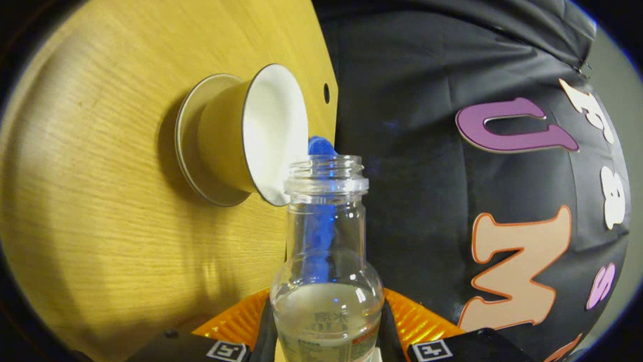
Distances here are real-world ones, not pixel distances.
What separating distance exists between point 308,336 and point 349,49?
2.702 ft

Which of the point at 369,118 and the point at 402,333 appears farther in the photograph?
the point at 369,118

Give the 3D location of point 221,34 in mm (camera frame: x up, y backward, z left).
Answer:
(164, -157, 99)

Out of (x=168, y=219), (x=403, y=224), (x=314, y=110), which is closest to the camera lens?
(x=168, y=219)

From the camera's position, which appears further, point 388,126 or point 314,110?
point 388,126

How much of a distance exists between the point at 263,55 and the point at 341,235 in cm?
27.0

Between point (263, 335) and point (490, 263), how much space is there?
1.940 ft

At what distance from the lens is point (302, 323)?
0.093 m

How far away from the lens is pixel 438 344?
0.193 ft

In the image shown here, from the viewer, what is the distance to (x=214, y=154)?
10.3 centimetres

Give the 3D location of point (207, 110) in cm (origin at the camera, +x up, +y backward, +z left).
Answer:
(4.3, -10.3, 6.1)

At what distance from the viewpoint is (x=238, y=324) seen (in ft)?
0.290

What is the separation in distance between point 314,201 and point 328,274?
0.142 ft

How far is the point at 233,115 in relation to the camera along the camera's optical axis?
0.093m

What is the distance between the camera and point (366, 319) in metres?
0.094

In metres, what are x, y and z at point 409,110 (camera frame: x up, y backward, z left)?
(0.234, -0.579, -0.249)

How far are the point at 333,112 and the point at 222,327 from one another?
63.8cm

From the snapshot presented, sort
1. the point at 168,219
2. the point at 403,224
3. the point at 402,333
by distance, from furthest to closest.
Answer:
the point at 403,224 > the point at 168,219 > the point at 402,333

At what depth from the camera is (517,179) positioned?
449 mm

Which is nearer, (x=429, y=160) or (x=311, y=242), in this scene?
(x=311, y=242)

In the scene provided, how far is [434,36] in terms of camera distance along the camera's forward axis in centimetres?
51.2

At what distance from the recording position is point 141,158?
0.094 m

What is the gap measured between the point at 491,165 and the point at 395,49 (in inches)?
19.61
